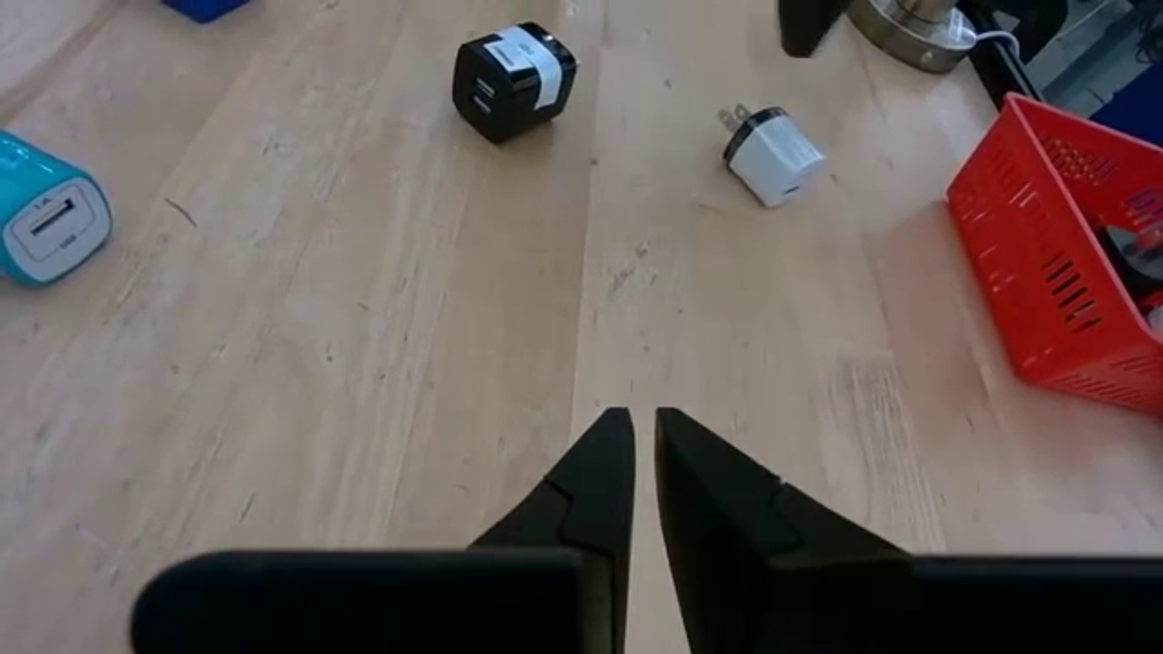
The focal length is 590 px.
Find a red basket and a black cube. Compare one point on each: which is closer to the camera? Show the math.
Red basket: pixel (1073, 257), depth ≈ 24.5 cm
Black cube: pixel (513, 82), depth ≈ 22.2 cm
Depths: 22.2 < 24.5
Answer: black cube
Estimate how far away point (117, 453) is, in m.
0.143
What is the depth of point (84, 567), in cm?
13.0
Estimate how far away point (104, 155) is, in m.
0.185
